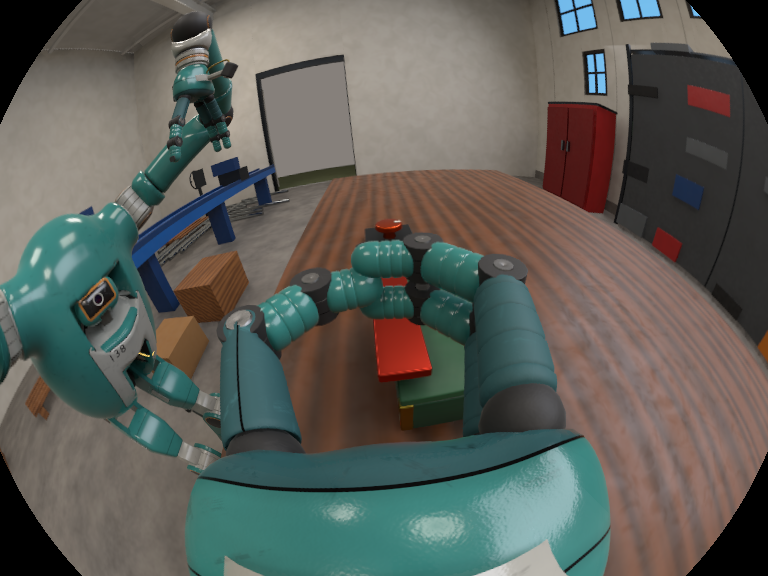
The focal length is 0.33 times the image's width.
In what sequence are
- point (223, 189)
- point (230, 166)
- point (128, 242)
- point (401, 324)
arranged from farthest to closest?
point (230, 166)
point (223, 189)
point (128, 242)
point (401, 324)

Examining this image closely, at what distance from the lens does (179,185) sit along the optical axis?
16.197 feet

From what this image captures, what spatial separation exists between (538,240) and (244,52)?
7.082 metres

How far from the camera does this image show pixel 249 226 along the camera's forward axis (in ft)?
12.062

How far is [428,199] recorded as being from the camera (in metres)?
0.800

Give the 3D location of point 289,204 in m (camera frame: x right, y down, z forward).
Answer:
(-1.840, -1.626, 4.479)

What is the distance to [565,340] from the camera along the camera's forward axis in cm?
26.9

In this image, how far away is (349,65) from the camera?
4005 millimetres

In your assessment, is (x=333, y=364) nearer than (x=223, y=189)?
Yes

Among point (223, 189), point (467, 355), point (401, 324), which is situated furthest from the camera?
point (223, 189)

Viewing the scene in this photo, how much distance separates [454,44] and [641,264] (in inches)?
260.87

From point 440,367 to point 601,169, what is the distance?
16.599 ft

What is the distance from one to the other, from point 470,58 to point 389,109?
250.5 centimetres

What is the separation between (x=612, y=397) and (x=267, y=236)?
3594mm

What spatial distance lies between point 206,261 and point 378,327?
7.670 feet

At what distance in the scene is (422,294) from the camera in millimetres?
106

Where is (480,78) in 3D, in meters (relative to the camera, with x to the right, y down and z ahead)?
(2.327, -5.051, 4.260)

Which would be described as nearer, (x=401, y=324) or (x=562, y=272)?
(x=401, y=324)

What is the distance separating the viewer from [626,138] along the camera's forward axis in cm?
244.7

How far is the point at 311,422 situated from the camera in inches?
8.69

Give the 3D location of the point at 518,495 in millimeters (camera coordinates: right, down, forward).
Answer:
(17, 27, 21)

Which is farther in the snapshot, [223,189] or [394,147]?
[394,147]

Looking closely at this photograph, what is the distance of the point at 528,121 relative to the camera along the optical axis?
191.58 inches
